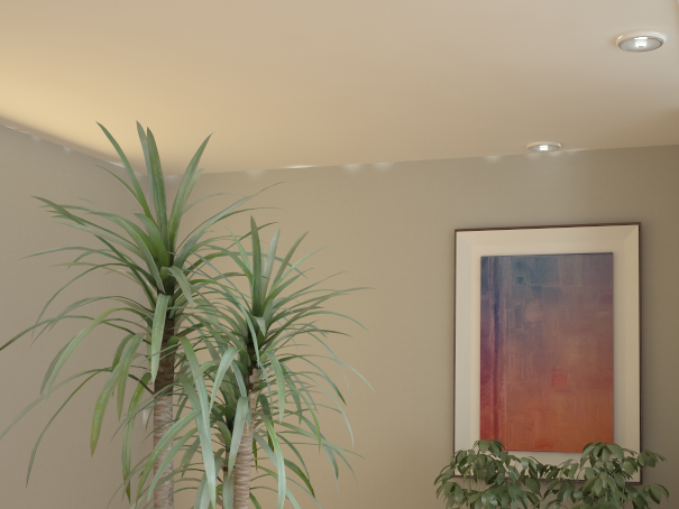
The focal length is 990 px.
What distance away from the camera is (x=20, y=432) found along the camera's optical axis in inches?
258

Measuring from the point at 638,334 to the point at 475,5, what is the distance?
3.02 meters

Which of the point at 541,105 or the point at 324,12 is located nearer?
the point at 324,12

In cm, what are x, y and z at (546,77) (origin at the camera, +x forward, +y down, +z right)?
(518, -93, 108)

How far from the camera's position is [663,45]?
4627 millimetres

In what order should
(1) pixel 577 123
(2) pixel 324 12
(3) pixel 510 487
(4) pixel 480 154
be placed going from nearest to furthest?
1. (2) pixel 324 12
2. (3) pixel 510 487
3. (1) pixel 577 123
4. (4) pixel 480 154

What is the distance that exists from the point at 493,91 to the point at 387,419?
267 centimetres

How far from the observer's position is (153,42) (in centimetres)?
486

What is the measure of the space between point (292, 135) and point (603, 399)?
2.70m

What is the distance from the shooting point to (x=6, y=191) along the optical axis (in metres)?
6.54

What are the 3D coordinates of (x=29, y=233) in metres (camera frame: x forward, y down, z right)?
(6.72, -0.13, -2.02)

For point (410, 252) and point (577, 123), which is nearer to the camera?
point (577, 123)

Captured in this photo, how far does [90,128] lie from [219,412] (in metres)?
4.42

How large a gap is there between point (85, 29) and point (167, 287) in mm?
2707

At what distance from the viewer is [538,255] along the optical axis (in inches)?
265

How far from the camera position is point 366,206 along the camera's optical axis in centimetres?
731

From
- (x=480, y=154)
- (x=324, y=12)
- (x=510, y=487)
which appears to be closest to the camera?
(x=324, y=12)

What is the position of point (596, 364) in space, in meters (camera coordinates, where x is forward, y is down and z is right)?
(6.49, 0.74, 1.72)

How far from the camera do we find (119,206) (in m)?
7.66

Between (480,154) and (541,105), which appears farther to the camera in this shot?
(480,154)

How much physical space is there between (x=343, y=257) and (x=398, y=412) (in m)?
1.21

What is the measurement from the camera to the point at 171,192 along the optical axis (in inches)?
314

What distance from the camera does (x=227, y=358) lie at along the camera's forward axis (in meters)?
2.07
